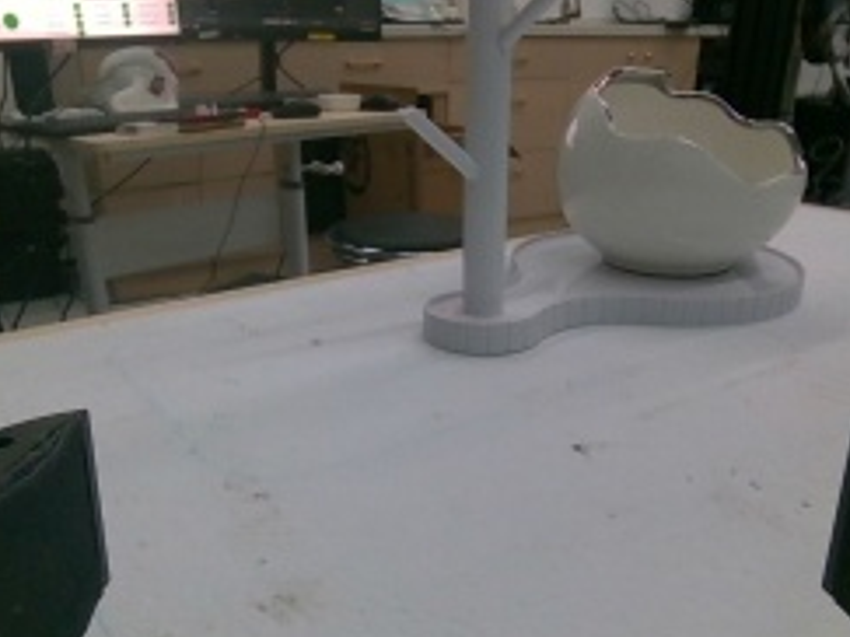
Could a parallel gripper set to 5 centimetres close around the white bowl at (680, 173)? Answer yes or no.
no
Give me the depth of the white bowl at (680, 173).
Estimated at 37.6 centimetres.
